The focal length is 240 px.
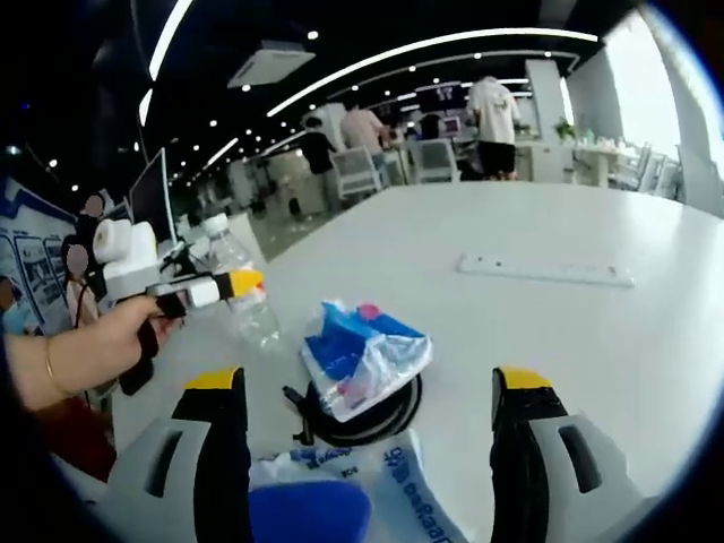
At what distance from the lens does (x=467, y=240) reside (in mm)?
411

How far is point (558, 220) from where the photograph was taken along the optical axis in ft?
1.282

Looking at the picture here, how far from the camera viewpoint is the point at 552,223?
383 mm

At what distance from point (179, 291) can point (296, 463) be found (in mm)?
183

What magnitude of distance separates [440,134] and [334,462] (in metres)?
2.554

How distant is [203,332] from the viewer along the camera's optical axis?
13.99 inches

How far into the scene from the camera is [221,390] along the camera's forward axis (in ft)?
0.236

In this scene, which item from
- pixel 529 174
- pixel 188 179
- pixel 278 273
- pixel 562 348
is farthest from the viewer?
pixel 188 179

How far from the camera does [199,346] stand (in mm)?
318

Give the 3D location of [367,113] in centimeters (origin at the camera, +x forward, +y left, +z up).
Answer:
(256.2, -0.3, 191.3)

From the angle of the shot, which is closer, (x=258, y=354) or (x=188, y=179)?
(x=258, y=354)

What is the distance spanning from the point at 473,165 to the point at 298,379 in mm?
2542

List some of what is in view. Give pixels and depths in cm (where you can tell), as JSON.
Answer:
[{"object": "blue packet", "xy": [339, 506]}, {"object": "white power strip", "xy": [544, 270], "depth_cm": 27.4}, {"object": "white table", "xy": [543, 328], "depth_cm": 19.8}, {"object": "coiled black cable", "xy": [368, 420]}]

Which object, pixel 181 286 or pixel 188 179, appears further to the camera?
pixel 188 179

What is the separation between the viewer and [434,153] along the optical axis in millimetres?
2024

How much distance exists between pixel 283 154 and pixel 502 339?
533.9 centimetres

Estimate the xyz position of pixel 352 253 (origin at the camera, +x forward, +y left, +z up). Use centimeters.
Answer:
(48.4, 2.9, 2.6)

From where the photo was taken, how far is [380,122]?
2656mm
